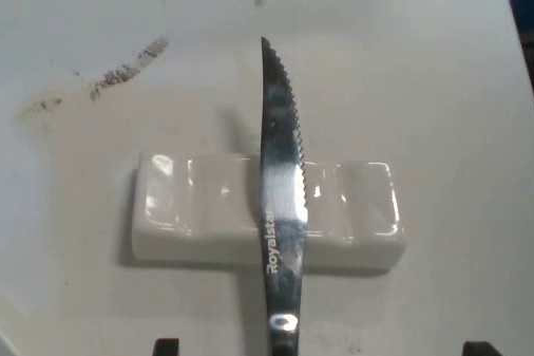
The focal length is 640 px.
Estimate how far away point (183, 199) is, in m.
0.247
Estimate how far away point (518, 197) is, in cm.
27.9
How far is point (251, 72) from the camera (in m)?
0.295
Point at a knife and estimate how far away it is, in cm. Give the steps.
Position in the image: (282, 184)
Edge pixels: (262, 250), (303, 250)
Size in pixels = 303 - 262 = 41 px
True size ≈ 1.5 cm
Distance from the camera = focal length · true size / size in pixels = 640 · 1.5 / 41 = 23.4 cm
